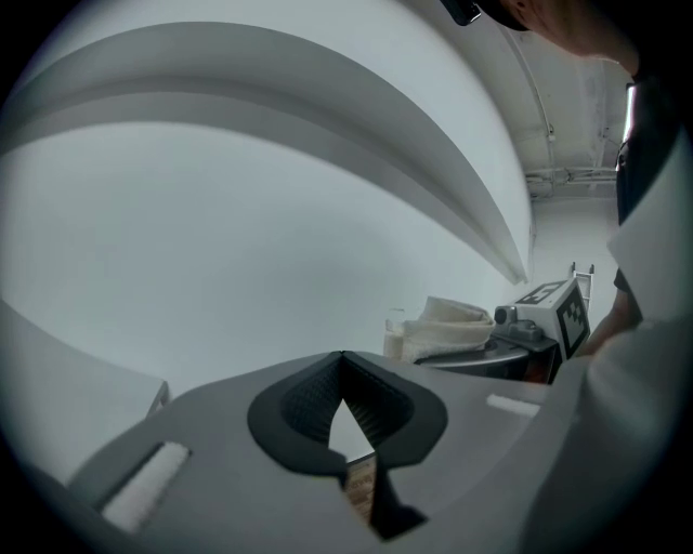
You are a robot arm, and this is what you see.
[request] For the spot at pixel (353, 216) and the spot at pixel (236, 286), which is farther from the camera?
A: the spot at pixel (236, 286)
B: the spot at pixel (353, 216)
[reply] B
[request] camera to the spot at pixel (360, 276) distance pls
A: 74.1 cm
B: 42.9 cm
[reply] B
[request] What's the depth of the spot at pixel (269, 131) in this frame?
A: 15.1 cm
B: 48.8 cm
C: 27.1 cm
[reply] C
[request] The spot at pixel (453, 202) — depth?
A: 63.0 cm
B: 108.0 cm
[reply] A
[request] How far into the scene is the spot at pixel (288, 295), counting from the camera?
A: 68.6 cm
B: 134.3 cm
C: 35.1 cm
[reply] C
